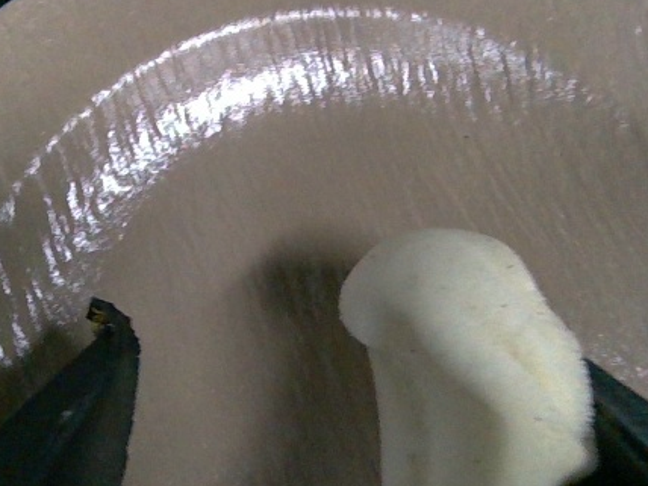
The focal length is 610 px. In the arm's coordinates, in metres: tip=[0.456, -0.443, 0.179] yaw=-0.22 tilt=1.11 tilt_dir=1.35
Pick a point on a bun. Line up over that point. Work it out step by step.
Bun: pixel (471, 403)
Going straight down, the gripper lands at: (309, 371)
Error right in the picture: about 0.016 m
Error up in the picture: about -0.016 m
Picture right, in the arm's axes = (cos(yaw), sin(yaw)) = (cos(-0.22), sin(-0.22)) = (0.976, -0.218)
Picture up, in the arm's axes = (-sin(yaw), cos(yaw)) = (0.218, 0.976)
Move = error right * picture right + error up * picture up = 0.016 * (0.976, -0.218) + (-0.016) * (0.218, 0.976) = (0.012, -0.019) m
Goal = tip + move = (0.456, -0.443) + (0.012, -0.019) = (0.468, -0.462) m
Length of the move = sqrt(0.012^2 + (-0.019)^2) = 0.022 m
Lined up to begin with (within 0.02 m)? 0.022 >= 0.02, so no
